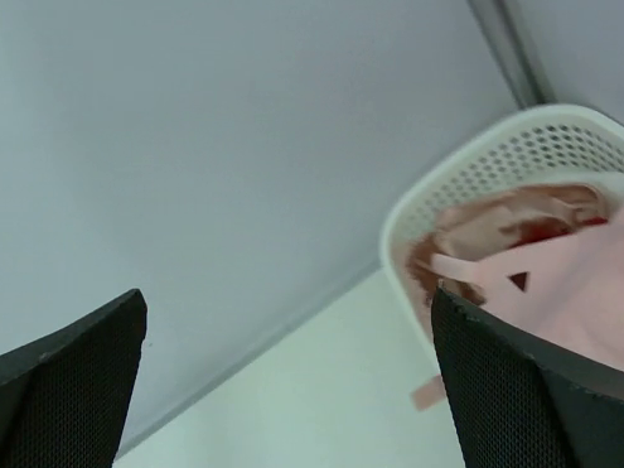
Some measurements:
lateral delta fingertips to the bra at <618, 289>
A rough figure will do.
9 in to the right
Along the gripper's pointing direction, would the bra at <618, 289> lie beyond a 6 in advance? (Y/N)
N
